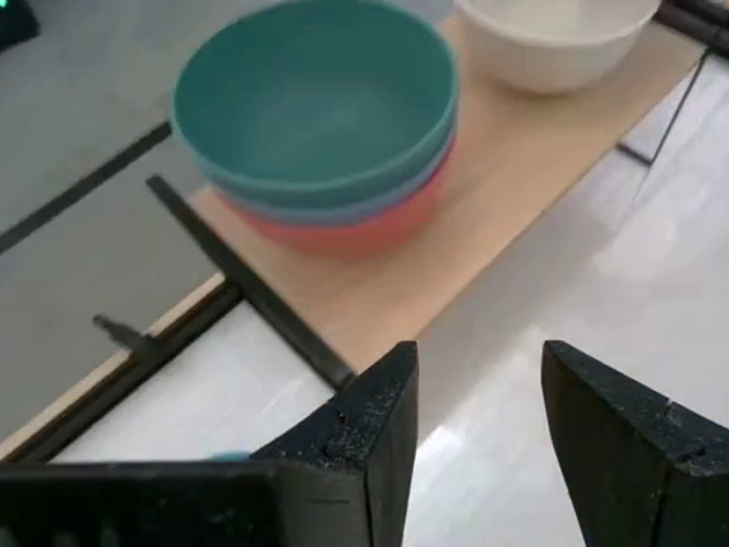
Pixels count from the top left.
1. Where should a robot be, left or right of the white bowl at x=547, y=44, to push it away from the side edge of the picture it's nearest? Answer in JSON.
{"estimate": "right"}
2. If this photo were cut into a left photo and a right photo, which one, left or right, would the white bowl at x=547, y=44 mostly be missing from? Answer in JSON.
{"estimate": "left"}
